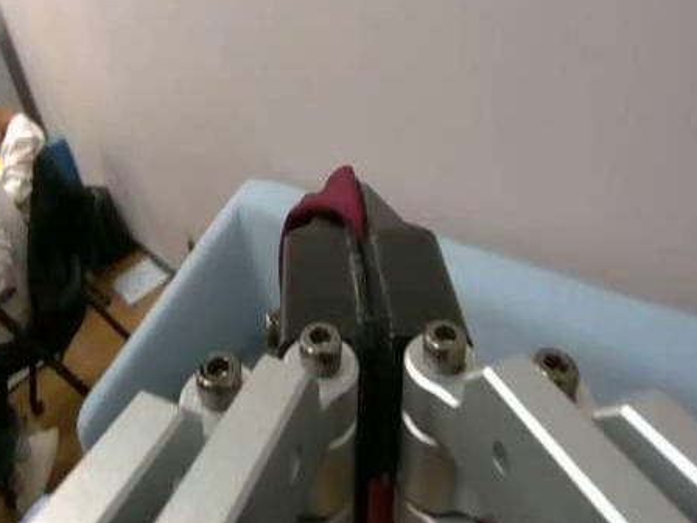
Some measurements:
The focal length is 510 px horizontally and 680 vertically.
Check the photo: how much farther is pixel (x=517, y=170) than pixel (x=610, y=161)?
Options: 59 mm | 121 mm
121 mm

Please tell me the depth of pixel (x=535, y=109) as seen from the camera.
Options: 2573 mm | 820 mm | 1452 mm
820 mm

please estimate depth for pixel (x=301, y=179)
Options: 5081 mm | 9657 mm | 2674 mm | 1407 mm
1407 mm

What distance is pixel (x=528, y=187) from the camera at?
Options: 884 mm | 506 mm
884 mm

Could you tell me how far apart pixel (x=675, y=200) and pixel (x=666, y=0) really are?
Options: 132 mm | 202 mm
202 mm

I'd like the distance from the camera to pixel (x=666, y=0).
Options: 1023 mm | 638 mm | 248 mm | 397 mm
638 mm

Pixel (x=675, y=200) is how far from the camera?
Options: 721 mm | 507 mm | 1025 mm
721 mm

Any idea how far pixel (x=528, y=187) is from pixel (x=301, y=179)?
Options: 686 mm | 2502 mm | 1311 mm
686 mm

